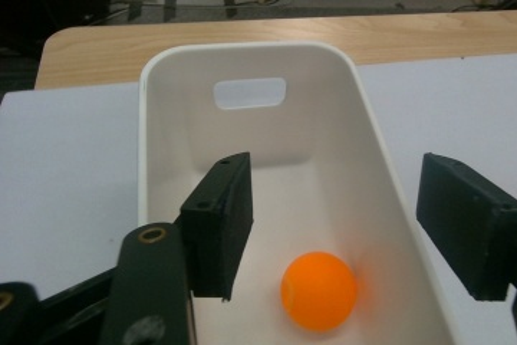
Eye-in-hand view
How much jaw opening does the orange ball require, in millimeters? The estimated width of the orange ball is 42 millimeters.
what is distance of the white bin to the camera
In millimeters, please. The scene depth at the white bin is 161 millimeters.
